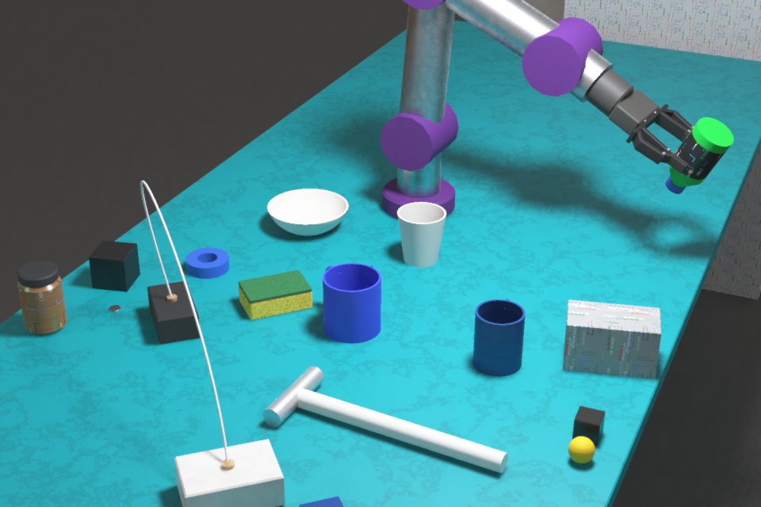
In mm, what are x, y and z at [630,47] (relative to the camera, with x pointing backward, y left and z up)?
(-2832, -597, 491)

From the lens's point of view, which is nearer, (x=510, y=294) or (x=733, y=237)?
(x=510, y=294)

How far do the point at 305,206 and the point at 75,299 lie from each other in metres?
0.440

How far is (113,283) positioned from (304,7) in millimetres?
3773

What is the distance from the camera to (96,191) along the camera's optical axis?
3682 mm

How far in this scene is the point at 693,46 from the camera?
113.53 inches

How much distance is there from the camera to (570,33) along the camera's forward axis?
5.947ft

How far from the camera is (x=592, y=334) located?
1.593 metres

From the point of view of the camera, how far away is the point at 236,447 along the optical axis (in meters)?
1.405

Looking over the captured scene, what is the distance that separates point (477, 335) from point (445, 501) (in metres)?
0.288

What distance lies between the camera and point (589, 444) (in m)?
1.436

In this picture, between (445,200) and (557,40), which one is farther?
(445,200)

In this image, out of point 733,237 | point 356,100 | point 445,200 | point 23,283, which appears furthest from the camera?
point 733,237

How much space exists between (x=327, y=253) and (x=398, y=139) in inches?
8.95

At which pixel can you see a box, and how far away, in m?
(612, 339), 1.591 m

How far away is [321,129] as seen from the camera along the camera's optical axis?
2.381 m

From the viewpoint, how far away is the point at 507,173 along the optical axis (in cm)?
219.9

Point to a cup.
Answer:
(421, 232)

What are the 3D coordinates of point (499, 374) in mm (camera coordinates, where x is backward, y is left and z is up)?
(-1612, -162, -164)
